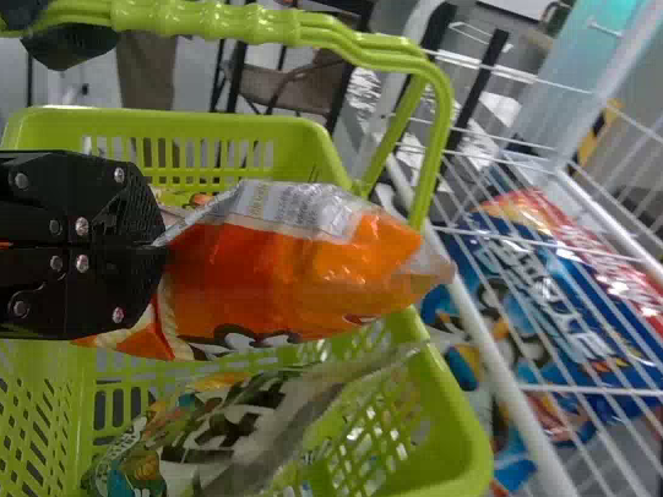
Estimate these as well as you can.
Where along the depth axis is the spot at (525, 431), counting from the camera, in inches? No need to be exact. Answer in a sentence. From the viewpoint of this photo, the spot at (525, 431) is 10 inches away.
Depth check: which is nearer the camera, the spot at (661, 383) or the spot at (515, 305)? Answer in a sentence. Looking at the spot at (661, 383) and the spot at (515, 305), what sits nearer the lens is the spot at (661, 383).
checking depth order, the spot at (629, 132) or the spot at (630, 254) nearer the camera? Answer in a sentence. Of the spot at (629, 132) and the spot at (630, 254), the camera is closer to the spot at (630, 254).
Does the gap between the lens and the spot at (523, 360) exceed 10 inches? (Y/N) Y.
